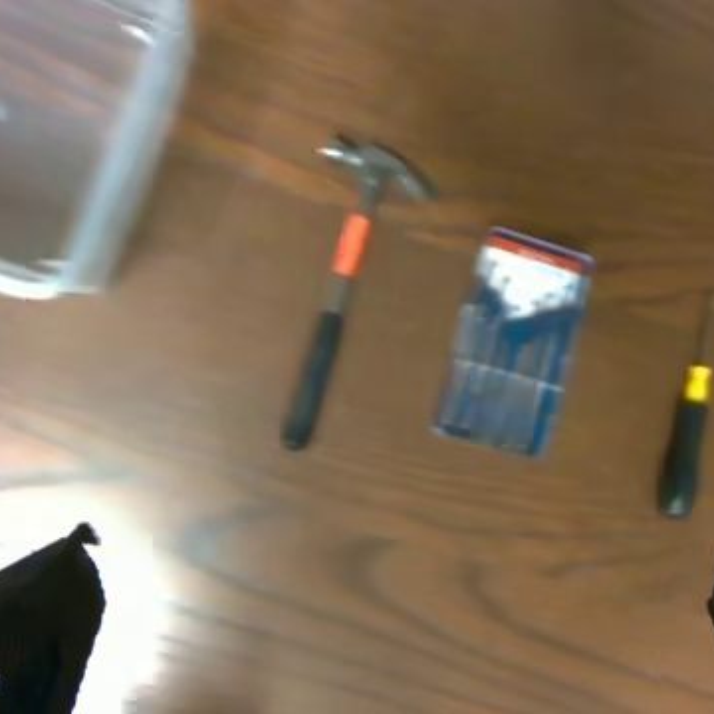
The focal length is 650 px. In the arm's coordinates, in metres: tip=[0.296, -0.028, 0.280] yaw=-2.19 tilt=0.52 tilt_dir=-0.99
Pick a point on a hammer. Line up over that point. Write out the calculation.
Hammer: pixel (332, 316)
Where the gripper would land: (302, 441)
Offset right in the picture ≈ 0.016 m
Offset up in the picture ≈ 0.074 m
Picture right, in the arm's axes = (cos(yaw), sin(yaw)) = (cos(-2.19), sin(-2.19)) = (-0.580, -0.814)
Picture up, in the arm's axes = (-sin(yaw), cos(yaw)) = (0.814, -0.580)
Move = offset right × picture right + offset up × picture up = 0.016 × (-0.580, -0.814) + 0.074 × (0.814, -0.580) = (0.051, -0.056) m
Goal = tip + move = (0.296, -0.028) + (0.051, -0.056) = (0.347, -0.084) m
Length of the move = √(0.051² + (-0.056)²) = 0.076 m
Lined up to begin with (within 0.02 m)? 0.076 ≥ 0.02, so no
